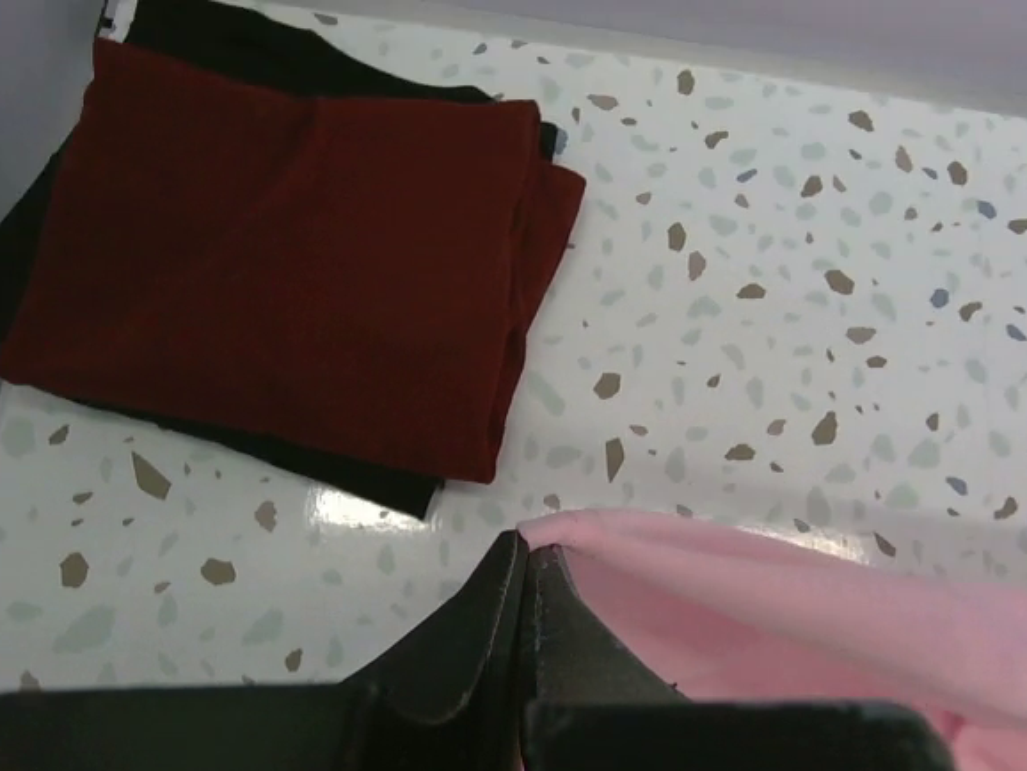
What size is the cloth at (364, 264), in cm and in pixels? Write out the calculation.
Actual size ≈ 25.7 cm
Edges: (53, 196), (539, 302)
Apparent size = √((539 - 53)² + (302 - 196)²) = 497 px
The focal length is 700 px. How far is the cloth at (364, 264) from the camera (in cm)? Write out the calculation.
Depth = focal length × actual size / apparent size = 700 × 25.7 / 497 = 36.2 cm
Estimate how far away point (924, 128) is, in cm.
49.1
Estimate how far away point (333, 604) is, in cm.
38.4
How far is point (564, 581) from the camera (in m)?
0.110
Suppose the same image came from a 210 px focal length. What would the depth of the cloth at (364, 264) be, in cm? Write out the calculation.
Depth = focal length × actual size / apparent size = 210 × 25.7 / 497 = 10.9 cm
